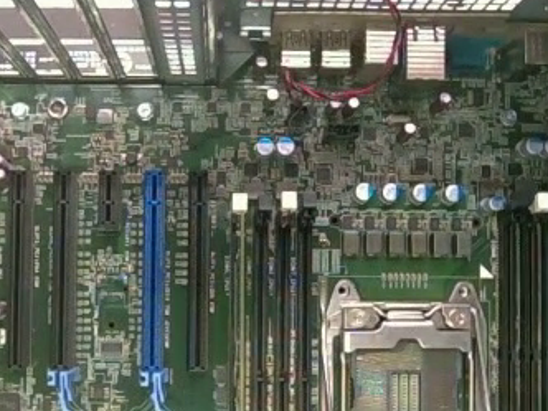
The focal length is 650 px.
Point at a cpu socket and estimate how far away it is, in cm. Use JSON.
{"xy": [406, 410], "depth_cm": 29.9}
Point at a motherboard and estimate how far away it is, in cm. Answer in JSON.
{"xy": [185, 291], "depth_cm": 30.2}
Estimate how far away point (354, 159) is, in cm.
30.5
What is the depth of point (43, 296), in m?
0.30
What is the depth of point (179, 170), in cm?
30.4
